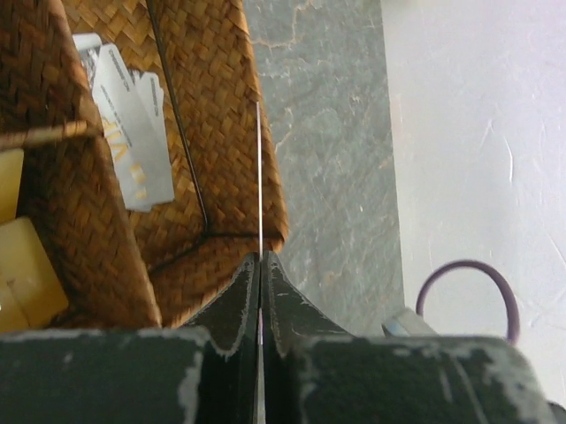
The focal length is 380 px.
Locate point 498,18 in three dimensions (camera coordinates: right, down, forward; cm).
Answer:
(30.9, -27.9, 56.0)

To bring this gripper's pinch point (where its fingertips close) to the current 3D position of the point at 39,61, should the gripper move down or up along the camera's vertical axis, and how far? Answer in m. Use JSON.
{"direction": "up", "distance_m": 0.080}

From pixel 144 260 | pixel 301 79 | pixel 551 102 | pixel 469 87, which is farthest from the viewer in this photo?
pixel 469 87

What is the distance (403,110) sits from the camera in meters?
0.664

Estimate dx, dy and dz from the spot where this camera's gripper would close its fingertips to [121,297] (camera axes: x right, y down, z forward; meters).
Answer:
(-0.065, 0.020, 0.022)

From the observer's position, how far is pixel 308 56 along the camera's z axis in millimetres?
418

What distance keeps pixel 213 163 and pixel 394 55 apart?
511 mm

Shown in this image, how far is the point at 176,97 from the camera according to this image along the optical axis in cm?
26.1

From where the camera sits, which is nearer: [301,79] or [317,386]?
[317,386]

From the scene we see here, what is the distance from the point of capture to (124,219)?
15.1cm

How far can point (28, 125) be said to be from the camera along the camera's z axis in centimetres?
17.5

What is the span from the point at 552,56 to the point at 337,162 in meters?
0.345

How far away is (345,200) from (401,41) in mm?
332

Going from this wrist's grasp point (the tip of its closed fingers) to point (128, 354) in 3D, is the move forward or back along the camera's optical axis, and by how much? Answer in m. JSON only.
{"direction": "back", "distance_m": 0.116}

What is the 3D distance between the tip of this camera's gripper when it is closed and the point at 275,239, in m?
0.093

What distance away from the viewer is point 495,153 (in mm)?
596

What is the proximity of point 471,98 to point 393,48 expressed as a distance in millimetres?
155

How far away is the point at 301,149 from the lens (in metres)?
0.405

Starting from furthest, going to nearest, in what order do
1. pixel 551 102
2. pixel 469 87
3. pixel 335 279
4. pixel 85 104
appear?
pixel 469 87 > pixel 551 102 > pixel 335 279 > pixel 85 104

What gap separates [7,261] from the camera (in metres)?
0.176

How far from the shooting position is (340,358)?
33 mm

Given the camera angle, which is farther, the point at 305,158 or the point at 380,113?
the point at 380,113

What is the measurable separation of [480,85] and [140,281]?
1.983 feet

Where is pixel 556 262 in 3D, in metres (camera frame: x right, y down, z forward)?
(0.404, 0.075, 0.578)

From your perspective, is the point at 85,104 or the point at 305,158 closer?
the point at 85,104

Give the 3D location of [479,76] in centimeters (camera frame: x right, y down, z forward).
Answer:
(29.7, -20.5, 58.8)

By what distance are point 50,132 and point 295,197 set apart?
0.933 ft
